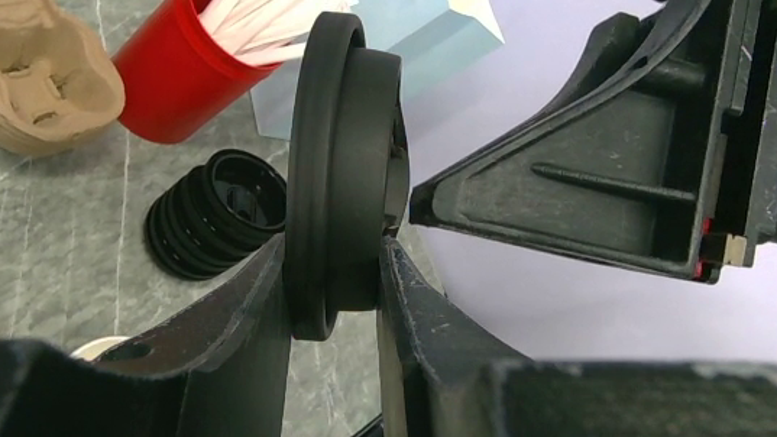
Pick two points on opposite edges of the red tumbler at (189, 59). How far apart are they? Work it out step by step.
Physical size ≈ 9.8 cm
Edge pixels: (153, 13), (225, 106)
Apparent size = √((225 - 153)² + (106 - 13)²) = 118 px
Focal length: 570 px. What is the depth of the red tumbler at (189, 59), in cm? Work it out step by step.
Distance from the camera = focal length × physical size / apparent size = 570 × 9.8 / 118 = 47.3 cm
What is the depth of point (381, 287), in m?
0.12
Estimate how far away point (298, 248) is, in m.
0.12
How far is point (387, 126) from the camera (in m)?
0.12
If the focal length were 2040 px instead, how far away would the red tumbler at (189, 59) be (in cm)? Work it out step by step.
Distance from the camera = focal length × physical size / apparent size = 2040 × 9.8 / 118 = 169.4 cm
